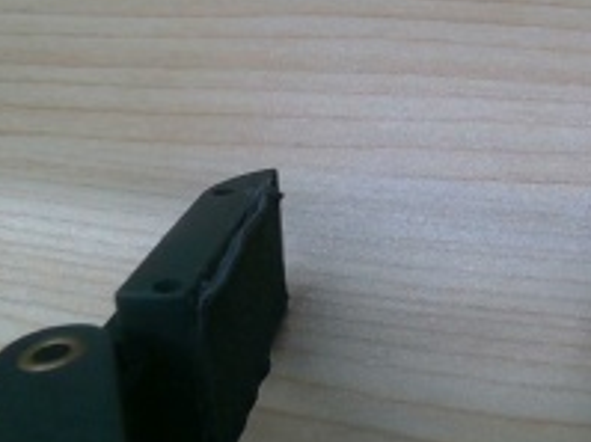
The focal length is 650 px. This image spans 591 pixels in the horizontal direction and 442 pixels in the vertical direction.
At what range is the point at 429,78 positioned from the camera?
0.125 m

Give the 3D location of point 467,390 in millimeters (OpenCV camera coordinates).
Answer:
(26, 26, 98)

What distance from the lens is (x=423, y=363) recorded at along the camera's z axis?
3.97 inches

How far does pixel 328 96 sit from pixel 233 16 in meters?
0.030

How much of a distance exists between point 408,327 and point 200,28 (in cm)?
7.7

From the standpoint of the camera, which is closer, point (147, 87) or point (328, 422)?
point (328, 422)

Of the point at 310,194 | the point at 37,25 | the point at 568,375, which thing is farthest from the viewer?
the point at 37,25

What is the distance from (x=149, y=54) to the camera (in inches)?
5.40

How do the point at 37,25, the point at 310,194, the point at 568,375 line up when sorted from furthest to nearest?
1. the point at 37,25
2. the point at 310,194
3. the point at 568,375

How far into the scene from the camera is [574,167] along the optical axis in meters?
0.111

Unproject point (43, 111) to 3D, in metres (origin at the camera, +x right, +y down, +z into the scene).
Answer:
(-0.048, -0.022, 0.134)

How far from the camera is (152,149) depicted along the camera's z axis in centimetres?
12.6

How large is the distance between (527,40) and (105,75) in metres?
0.086

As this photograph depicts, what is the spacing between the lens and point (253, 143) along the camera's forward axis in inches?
4.87

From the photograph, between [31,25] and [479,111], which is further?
[31,25]

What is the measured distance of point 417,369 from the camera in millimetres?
101

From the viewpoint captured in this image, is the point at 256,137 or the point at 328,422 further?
the point at 256,137

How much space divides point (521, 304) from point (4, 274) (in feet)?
0.283

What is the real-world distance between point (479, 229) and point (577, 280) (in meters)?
0.018

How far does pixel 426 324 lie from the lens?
10.3 cm

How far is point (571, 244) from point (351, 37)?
0.062m

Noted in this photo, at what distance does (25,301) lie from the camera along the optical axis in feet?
0.382

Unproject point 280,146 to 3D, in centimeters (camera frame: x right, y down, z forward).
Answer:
(-0.2, -1.4, 12.3)
